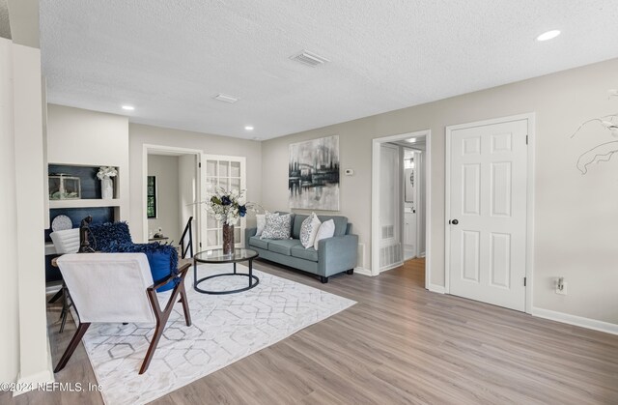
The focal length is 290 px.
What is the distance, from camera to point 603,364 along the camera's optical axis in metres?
2.11

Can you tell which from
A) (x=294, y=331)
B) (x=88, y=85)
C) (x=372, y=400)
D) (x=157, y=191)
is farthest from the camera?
(x=157, y=191)

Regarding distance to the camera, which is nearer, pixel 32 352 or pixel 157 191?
pixel 32 352

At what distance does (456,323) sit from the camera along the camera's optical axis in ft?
9.21

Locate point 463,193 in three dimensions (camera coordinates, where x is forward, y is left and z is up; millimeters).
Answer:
(3459, -1872, 105)

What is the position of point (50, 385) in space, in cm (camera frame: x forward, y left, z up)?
(189, 170, -120)

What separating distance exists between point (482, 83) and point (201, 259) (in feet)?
12.5

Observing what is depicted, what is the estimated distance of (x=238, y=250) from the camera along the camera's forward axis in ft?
13.6

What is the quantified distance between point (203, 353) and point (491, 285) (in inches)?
122

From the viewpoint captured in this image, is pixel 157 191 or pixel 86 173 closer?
pixel 86 173

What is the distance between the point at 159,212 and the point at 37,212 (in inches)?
197

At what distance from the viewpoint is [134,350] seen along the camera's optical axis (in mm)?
2318

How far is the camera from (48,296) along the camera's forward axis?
3584mm

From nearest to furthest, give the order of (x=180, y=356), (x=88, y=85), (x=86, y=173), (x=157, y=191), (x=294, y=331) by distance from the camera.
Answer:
(x=180, y=356)
(x=294, y=331)
(x=88, y=85)
(x=86, y=173)
(x=157, y=191)

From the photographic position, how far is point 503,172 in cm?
314

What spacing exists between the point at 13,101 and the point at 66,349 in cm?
185

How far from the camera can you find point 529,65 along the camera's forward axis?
2.65 m

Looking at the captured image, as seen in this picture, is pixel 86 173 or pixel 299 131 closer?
pixel 86 173

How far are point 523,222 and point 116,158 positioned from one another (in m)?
5.35

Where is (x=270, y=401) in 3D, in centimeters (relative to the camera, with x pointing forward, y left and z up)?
(176, 23, -123)

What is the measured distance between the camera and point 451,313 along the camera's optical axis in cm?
304

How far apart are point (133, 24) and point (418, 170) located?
5.21 meters

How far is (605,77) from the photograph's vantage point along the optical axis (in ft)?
8.46
